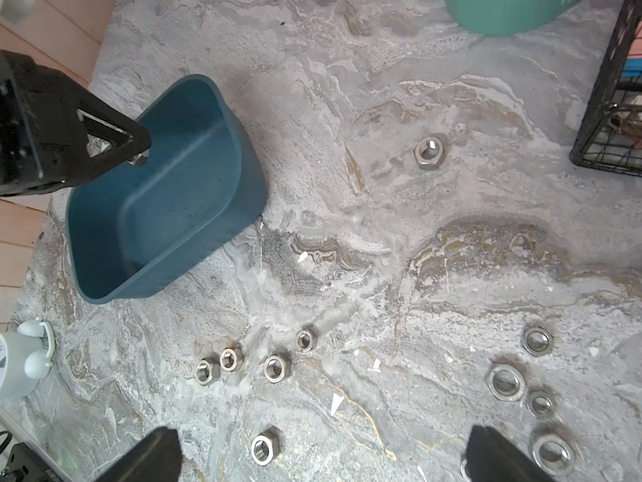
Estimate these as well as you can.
Which side of the image, right or left, is farther from the green clock? Answer: left
To slide the green clock toward the centre of the photo, which side of it should you push on, left or right? Answer: right
